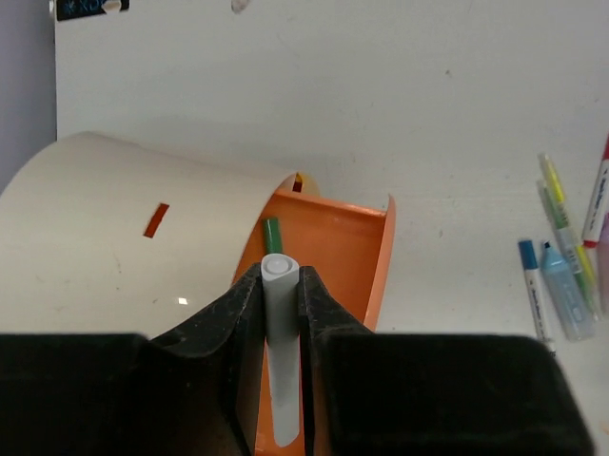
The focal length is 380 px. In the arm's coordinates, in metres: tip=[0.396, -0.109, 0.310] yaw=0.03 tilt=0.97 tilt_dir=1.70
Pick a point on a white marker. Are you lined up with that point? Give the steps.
White marker: pixel (597, 211)
Spot straight below the gripper: (283, 273)
Error right in the picture ≈ 0.278 m
Error up in the picture ≈ 0.059 m
Picture right, in the arm's axes = (cos(yaw), sin(yaw)) = (cos(0.03), sin(0.03)) = (1.000, 0.030)
Picture up, in the arm's axes = (-sin(yaw), cos(yaw)) = (-0.030, 1.000)
Move = error right * picture right + error up * picture up = 0.278 * (1.000, 0.030) + 0.059 * (-0.030, 1.000) = (0.276, 0.067) m
Goal = tip + move = (0.396, -0.109) + (0.276, 0.067) = (0.672, -0.042) m
Distance to move = sqrt(0.276^2 + 0.067^2) = 0.284 m
Lined up (within 0.02 m)? 0.284 >= 0.02, so no
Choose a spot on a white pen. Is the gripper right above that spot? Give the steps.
White pen: pixel (525, 246)
Spot straight below the gripper: (283, 273)
Error right in the picture ≈ 0.208 m
Error up in the picture ≈ 0.022 m
Picture right, in the arm's axes = (cos(yaw), sin(yaw)) = (cos(0.03), sin(0.03)) = (1.000, 0.030)
Picture up, in the arm's axes = (-sin(yaw), cos(yaw)) = (-0.030, 1.000)
Move = error right * picture right + error up * picture up = 0.208 * (1.000, 0.030) + 0.022 * (-0.030, 1.000) = (0.207, 0.028) m
Goal = tip + move = (0.396, -0.109) + (0.207, 0.028) = (0.603, -0.081) m
Distance to move = sqrt(0.207^2 + 0.028^2) = 0.209 m
Lined up (within 0.02 m)? 0.209 >= 0.02, so no
